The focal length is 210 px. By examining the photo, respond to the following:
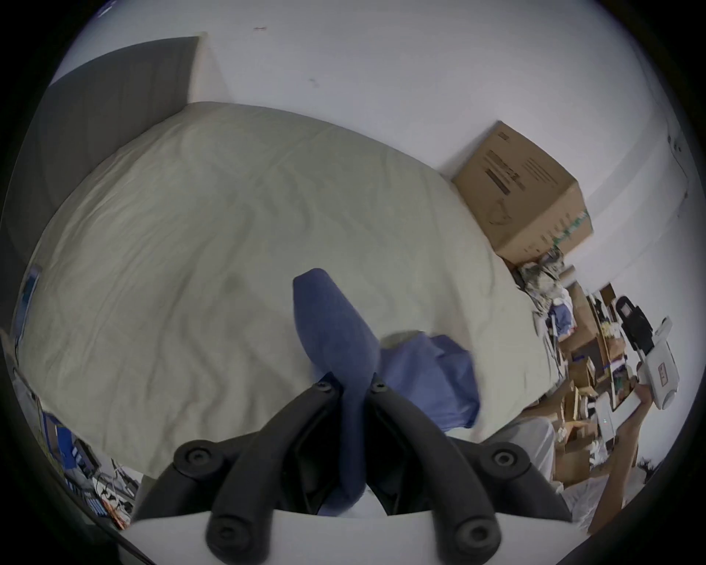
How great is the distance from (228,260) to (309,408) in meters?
0.280

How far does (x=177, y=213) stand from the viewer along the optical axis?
27.3 centimetres

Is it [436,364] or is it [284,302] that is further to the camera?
[436,364]

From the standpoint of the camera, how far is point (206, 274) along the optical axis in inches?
9.92

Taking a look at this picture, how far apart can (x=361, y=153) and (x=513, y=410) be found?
3.136 ft

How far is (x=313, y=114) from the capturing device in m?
0.762

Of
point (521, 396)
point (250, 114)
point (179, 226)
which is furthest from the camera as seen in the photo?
point (250, 114)

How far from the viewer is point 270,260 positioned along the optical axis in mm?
309

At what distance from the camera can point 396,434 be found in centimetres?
6.1

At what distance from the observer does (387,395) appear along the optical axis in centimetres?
8.2

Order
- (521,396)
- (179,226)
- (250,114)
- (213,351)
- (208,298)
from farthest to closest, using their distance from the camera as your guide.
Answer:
1. (250,114)
2. (521,396)
3. (179,226)
4. (208,298)
5. (213,351)

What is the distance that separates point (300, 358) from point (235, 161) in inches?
18.56

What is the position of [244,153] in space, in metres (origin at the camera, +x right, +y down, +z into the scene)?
(-0.282, -0.336, 0.426)

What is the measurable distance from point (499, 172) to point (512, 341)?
0.789m

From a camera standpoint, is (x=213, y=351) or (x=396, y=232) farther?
(x=396, y=232)

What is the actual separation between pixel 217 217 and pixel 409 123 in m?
0.990

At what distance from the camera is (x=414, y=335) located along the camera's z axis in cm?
35.0

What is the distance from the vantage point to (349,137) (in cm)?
75.6

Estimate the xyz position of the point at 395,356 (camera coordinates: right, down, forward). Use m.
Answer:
(0.063, 0.109, 0.295)

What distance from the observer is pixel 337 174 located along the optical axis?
527mm

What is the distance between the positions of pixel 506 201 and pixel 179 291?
1117mm

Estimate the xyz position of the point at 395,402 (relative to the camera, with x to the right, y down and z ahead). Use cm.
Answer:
(1.7, 4.9, 7.6)
